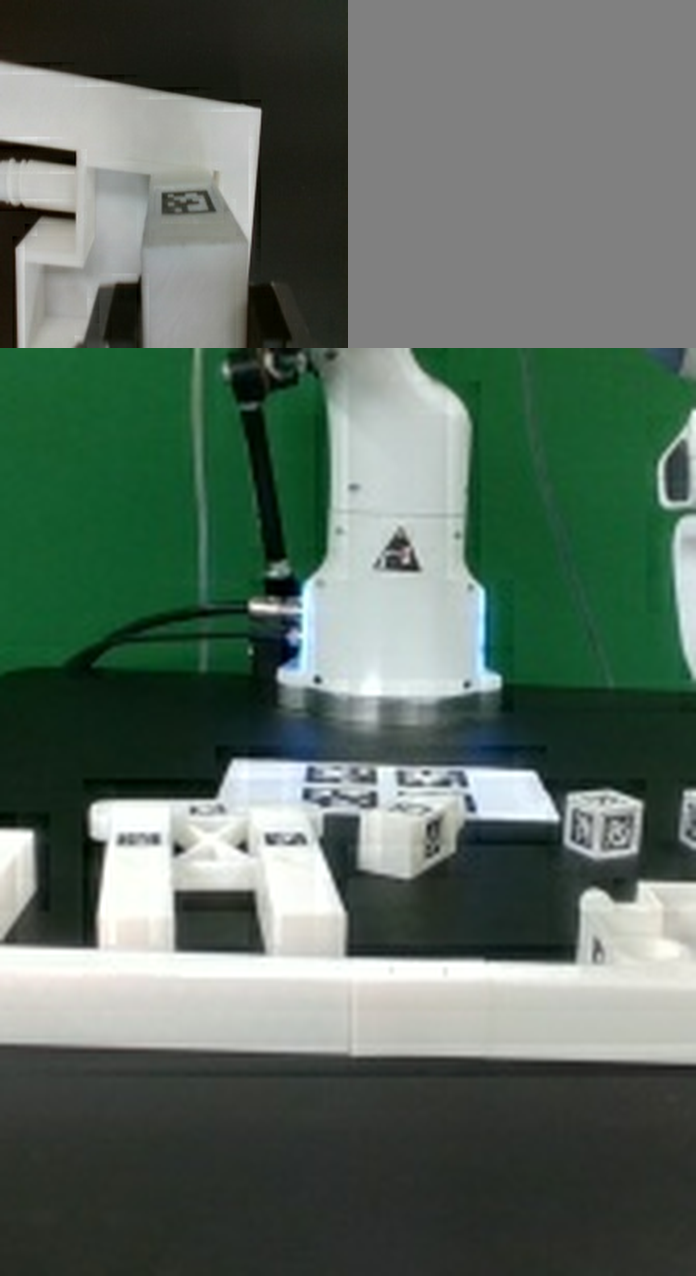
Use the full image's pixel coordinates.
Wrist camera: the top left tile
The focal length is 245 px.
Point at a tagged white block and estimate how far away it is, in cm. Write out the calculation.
Position in the image: (195, 249)
Edges: (143, 260), (247, 260)
Span in pixels = 247 − 143 = 104 px
Real span ≈ 2.9 cm
Depth = focal length × real span / span in pixels = 245 × 2.9 / 104 = 6.8 cm
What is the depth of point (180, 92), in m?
0.15
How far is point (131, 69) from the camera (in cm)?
14.8
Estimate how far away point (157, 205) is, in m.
0.09
